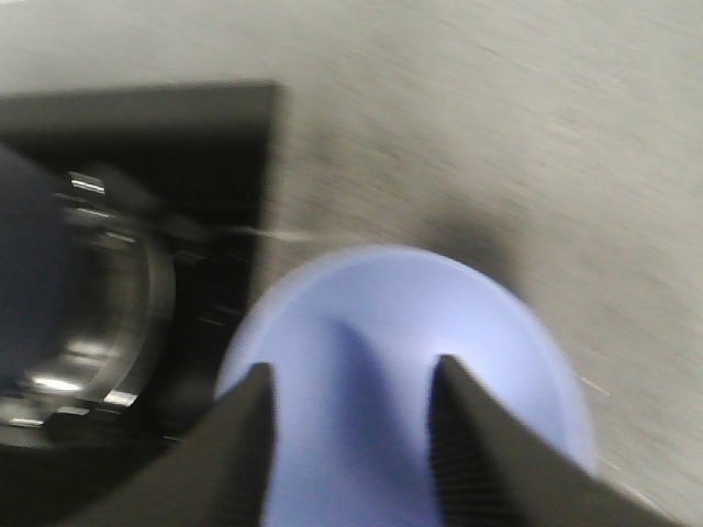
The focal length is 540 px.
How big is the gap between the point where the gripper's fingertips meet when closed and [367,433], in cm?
17.6

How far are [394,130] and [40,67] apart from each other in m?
0.33

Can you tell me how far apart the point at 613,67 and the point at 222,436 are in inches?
12.92

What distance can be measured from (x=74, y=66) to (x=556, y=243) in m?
0.41

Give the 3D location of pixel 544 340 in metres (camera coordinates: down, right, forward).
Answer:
(0.037, 0.077, 0.222)

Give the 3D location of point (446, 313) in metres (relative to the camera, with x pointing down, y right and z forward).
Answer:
(0.031, 0.046, 0.272)

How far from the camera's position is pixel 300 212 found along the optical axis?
351 millimetres

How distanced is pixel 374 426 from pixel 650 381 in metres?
0.14

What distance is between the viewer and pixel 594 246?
293 mm

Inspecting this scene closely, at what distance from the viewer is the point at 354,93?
14.59 inches

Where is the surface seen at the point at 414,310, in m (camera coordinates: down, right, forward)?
(0.031, 0.031, 0.283)

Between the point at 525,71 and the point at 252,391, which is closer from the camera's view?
the point at 252,391

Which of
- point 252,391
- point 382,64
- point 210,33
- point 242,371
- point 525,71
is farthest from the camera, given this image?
point 210,33

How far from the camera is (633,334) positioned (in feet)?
0.90

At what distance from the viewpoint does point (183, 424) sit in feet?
1.06

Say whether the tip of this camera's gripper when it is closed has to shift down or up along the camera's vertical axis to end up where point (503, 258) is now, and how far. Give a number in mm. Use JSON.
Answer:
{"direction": "up", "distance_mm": 28}

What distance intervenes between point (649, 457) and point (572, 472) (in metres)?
0.22

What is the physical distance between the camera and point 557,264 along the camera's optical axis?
295 mm

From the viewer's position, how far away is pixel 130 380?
334mm

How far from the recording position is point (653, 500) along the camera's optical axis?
24.9 centimetres

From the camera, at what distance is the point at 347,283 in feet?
0.86

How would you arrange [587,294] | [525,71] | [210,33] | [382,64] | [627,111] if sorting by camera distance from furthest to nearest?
[210,33] > [382,64] > [525,71] > [627,111] > [587,294]

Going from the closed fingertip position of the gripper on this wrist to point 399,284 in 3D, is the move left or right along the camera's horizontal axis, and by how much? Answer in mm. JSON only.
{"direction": "right", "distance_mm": 21}

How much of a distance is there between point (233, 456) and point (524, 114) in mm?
302

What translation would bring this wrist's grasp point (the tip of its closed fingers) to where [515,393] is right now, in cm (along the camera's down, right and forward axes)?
(3.5, 7.5, 13.9)

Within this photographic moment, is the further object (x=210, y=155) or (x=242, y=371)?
(x=210, y=155)

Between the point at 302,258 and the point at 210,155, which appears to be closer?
the point at 302,258
